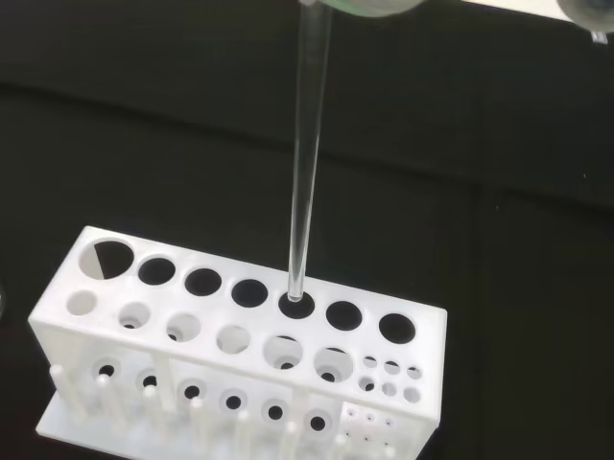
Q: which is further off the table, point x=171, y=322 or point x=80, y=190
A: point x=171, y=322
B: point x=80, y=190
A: A: point x=171, y=322
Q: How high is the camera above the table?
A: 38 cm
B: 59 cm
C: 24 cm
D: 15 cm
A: A: 38 cm
